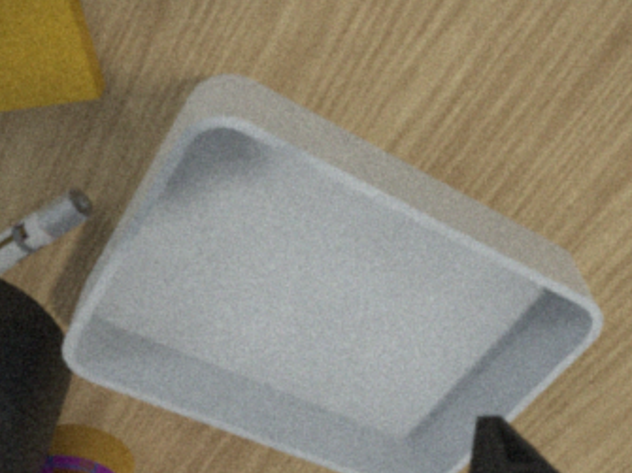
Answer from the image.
Q: What's the depth of the battery seen at (29, 236) in this frame?
A: 23.3 centimetres.
Q: What's the depth of the tray seen at (323, 294) in this frame?
A: 25.8 centimetres.
Q: What's the depth of the spot at (204, 125) in this frame?
A: 19.4 centimetres.
